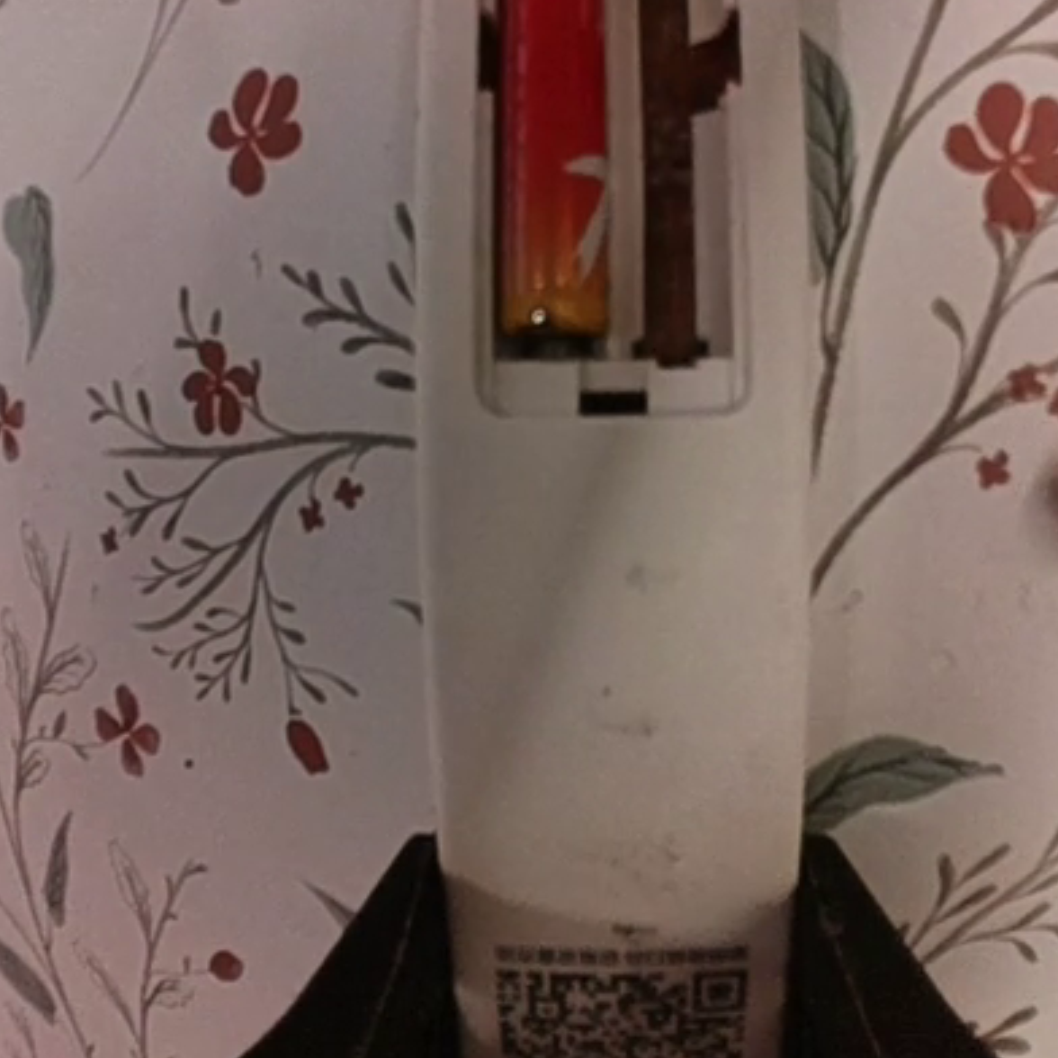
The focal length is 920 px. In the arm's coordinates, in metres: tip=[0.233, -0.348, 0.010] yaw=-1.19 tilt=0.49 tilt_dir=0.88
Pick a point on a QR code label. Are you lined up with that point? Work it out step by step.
QR code label: at (546, 1010)
Going straight down, the gripper lands at: (640, 841)
Gap right in the image ≈ 0.002 m
Gap up in the image ≈ 0.006 m, after correcting for the viewing angle (in raw pixels, the point is below the landing spot)
Image right, in the arm's axes = (cos(yaw), sin(yaw)) = (cos(-1.19), sin(-1.19)) = (0.372, -0.928)
Image up, in the arm's axes = (-sin(yaw), cos(yaw)) = (0.928, 0.372)
Move = gap right × image right + gap up × image up = 0.002 × (0.372, -0.928) + 0.006 × (0.928, 0.372) = (0.006, 0.000) m
New position = tip + move = (0.233, -0.348) + (0.006, 0.000) = (0.239, -0.348) m
Length of the move = √(0.006² + 0.000²) = 0.006 m
Lined up (within 0.02 m)? 0.006 < 0.02, so yes
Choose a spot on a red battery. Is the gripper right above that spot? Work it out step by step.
Red battery: at (551, 241)
Going straight down, the gripper lands at: (640, 841)
Gap right in the image ≈ -0.003 m
Gap up in the image ≈ 0.067 m
Image right, in the arm's axes = (cos(yaw), sin(yaw)) = (cos(-1.19), sin(-1.19)) = (0.372, -0.928)
Image up, in the arm's axes = (-sin(yaw), cos(yaw)) = (0.928, 0.372)
Move = gap right × image right + gap up × image up = -0.003 × (0.372, -0.928) + 0.067 × (0.928, 0.372) = (0.061, 0.028) m
New position = tip + move = (0.233, -0.348) + (0.061, 0.028) = (0.294, -0.320) m
Length of the move = √(0.061² + 0.028²) = 0.067 m
Lined up (within 0.02 m)? 0.067 ≥ 0.02, so no
